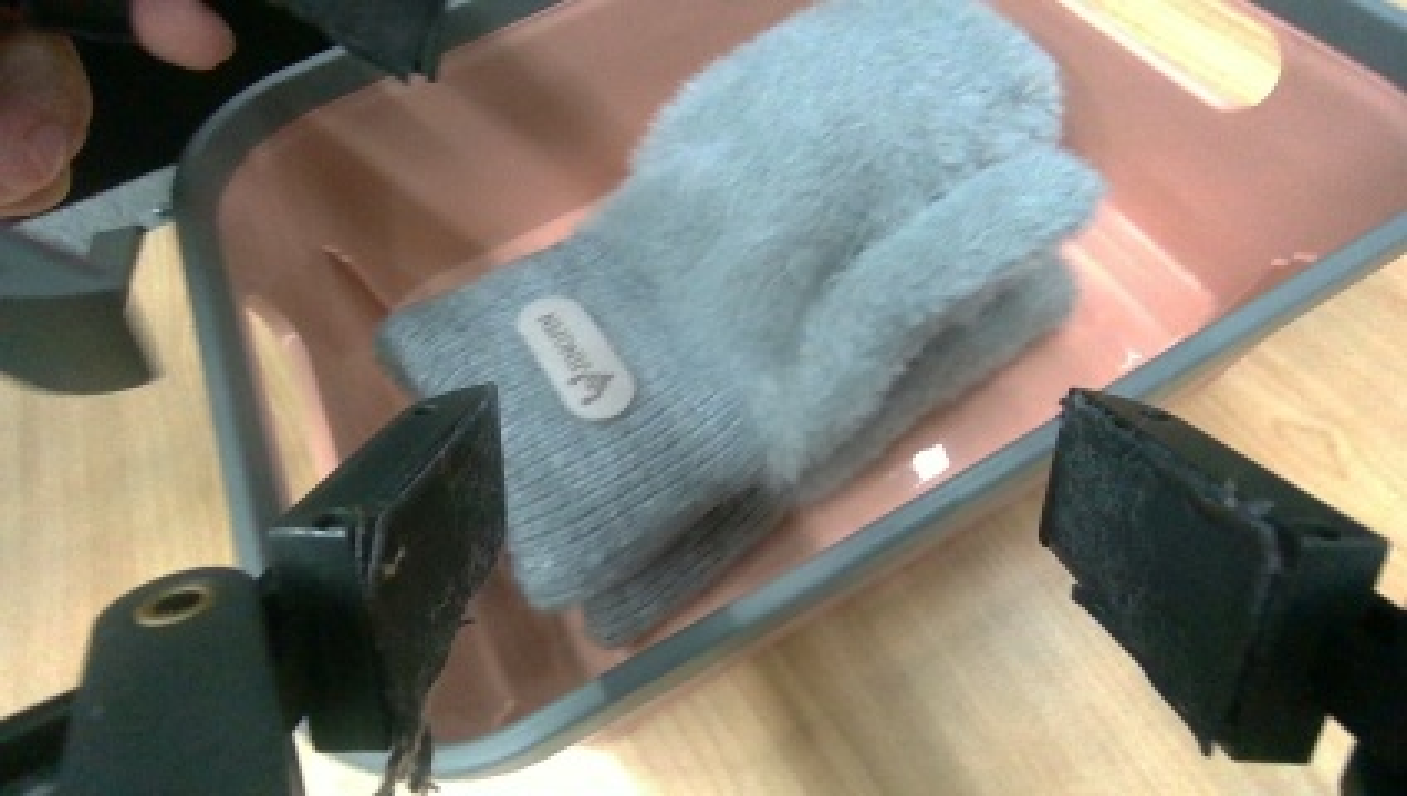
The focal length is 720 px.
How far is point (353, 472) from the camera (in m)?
0.071
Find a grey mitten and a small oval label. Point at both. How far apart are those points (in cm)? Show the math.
Grey mitten: pixel (695, 343), depth ≈ 16.7 cm
Small oval label: pixel (579, 359), depth ≈ 16.2 cm
Difference in the image plane ≈ 2.6 cm
Depth difference = 16.7 − 16.2 = 0.5 cm
Total distance = √(difference in the image plane² + depth difference²) = √(2.6² + 0.5²) = 2.6 cm
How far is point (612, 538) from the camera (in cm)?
15.2
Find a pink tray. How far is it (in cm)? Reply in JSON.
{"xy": [370, 187], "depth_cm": 23.2}
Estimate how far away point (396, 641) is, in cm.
6.7
